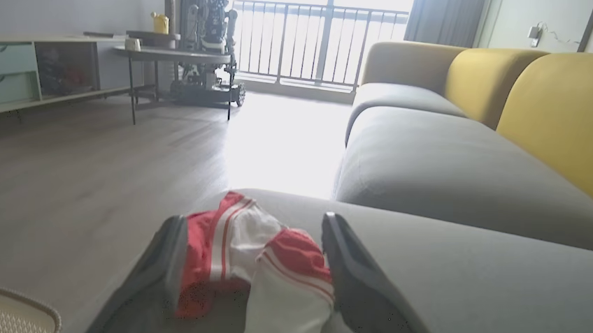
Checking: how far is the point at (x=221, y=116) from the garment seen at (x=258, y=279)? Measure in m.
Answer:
2.383
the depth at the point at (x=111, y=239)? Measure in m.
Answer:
1.014
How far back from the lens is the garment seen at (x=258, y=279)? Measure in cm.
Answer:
30.1
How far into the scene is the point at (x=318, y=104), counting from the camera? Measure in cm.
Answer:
347.0
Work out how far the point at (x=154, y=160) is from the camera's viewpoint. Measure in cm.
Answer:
162.9
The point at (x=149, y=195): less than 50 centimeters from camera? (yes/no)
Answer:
No
